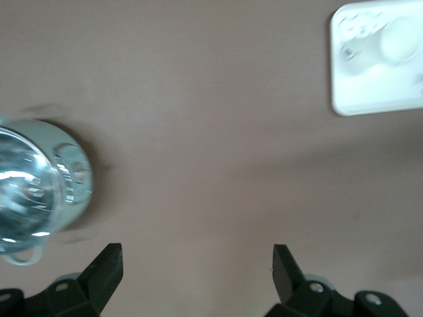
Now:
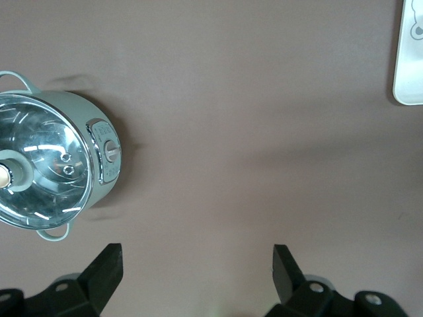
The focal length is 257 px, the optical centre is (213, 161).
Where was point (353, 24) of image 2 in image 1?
[293, 48]
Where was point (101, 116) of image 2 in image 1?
[70, 141]
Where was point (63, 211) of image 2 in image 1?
[32, 235]
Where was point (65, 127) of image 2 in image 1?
[34, 153]
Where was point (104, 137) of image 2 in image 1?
[72, 160]
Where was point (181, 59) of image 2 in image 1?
[143, 85]
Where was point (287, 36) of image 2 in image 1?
[237, 61]
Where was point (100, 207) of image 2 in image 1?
[73, 229]
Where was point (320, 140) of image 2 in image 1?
[276, 151]
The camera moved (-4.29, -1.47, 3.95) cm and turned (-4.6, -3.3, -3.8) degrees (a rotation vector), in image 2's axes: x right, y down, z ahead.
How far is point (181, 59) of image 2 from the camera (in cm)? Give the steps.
Match in image 1: (143, 85)
Lens distortion: small
With the camera's turn undone = (143, 85) rotated by (4.6, 3.3, 3.8) degrees = (163, 59)
Parallax in x = 163 - 181 = -18 px
Pixels from centre = 163 - 213 = -50 px
Depth = (focal length · move right - pixels from centre · move ahead) / parallax = (257 · (-4.29) - (-50) · 3.95) / (-18) = (-1102.53 - (-197.5)) / (-18) = -905.03 / (-18) = 50.3 cm
